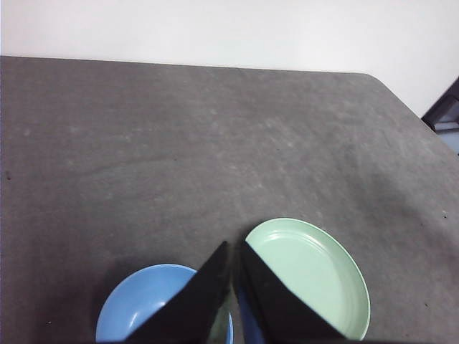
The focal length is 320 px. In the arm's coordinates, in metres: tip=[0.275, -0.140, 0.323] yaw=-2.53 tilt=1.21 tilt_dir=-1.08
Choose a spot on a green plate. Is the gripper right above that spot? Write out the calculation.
Green plate: at (315, 275)
Spot straight below the gripper: below the picture
Gap right in the picture ≈ 0.214 m
Gap up in the picture ≈ 0.187 m
Picture right, in the arm's axes = (cos(yaw), sin(yaw)) = (cos(-2.53), sin(-2.53)) = (-0.819, -0.574)
Picture up, in the arm's axes = (-sin(yaw), cos(yaw)) = (0.574, -0.819)
Move = gap right · picture right + gap up · picture up = 0.214 · (-0.819, -0.574) + 0.187 · (0.574, -0.819) = (-0.068, -0.276) m
Target = tip + move = (0.275, -0.140) + (-0.068, -0.276) = (0.207, -0.416) m
Length of the move = √((-0.068)² + (-0.276)²) = 0.284 m
Lined up (within 0.02 m)? 0.284 ≥ 0.02, so no
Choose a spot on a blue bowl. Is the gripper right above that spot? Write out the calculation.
Blue bowl: at (147, 309)
Spot straight below the gripper: below the picture
Gap right in the picture ≈ -0.019 m
Gap up in the picture ≈ 0.105 m
Picture right, in the arm's axes = (cos(yaw), sin(yaw)) = (cos(-2.53), sin(-2.53)) = (-0.819, -0.574)
Picture up, in the arm's axes = (-sin(yaw), cos(yaw)) = (0.574, -0.819)
Move = gap right · picture right + gap up · picture up = -0.019 · (-0.819, -0.574) + 0.105 · (0.574, -0.819) = (0.076, -0.075) m
Target = tip + move = (0.275, -0.140) + (0.076, -0.075) = (0.351, -0.215) m
Length of the move = √(0.076² + (-0.075)²) = 0.107 m
Lined up (within 0.02 m)? 0.107 ≥ 0.02, so no
